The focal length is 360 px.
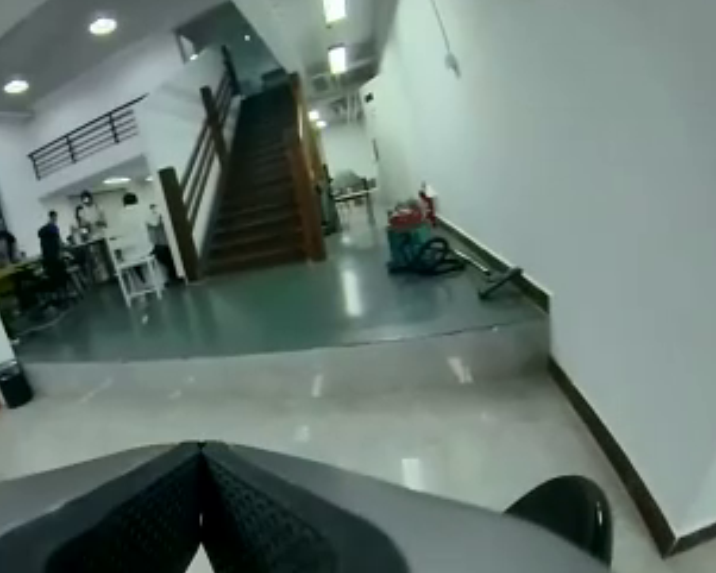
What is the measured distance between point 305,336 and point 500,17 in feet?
5.866

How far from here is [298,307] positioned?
2.383 meters

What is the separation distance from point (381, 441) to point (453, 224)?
2.329 metres

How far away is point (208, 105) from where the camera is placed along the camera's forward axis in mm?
4672

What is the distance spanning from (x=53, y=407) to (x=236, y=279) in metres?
1.999

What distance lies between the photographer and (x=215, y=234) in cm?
407.8

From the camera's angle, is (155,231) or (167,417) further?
(155,231)

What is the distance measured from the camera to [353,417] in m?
1.696

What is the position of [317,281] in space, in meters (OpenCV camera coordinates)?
(-0.309, -0.036, 2.884)

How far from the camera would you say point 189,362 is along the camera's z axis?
1.843 m

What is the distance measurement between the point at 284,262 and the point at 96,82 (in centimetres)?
528.9

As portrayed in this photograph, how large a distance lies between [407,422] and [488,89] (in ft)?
5.523

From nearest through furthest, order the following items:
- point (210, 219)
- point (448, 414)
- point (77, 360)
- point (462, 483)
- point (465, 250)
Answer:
point (462, 483), point (448, 414), point (77, 360), point (465, 250), point (210, 219)

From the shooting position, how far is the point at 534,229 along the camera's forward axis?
1812 mm

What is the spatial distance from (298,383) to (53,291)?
3.785m

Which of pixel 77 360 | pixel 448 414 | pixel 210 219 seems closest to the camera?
pixel 448 414

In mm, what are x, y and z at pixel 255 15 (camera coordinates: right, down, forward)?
(-716, -2451, 2715)

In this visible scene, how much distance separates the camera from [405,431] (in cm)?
157.6

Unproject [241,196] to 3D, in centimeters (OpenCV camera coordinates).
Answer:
(-148.6, -121.6, 456.0)

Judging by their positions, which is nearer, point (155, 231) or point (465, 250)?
point (465, 250)

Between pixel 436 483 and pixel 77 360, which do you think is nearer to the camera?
pixel 436 483

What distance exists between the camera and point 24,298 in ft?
11.341

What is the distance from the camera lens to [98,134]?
4.729 m
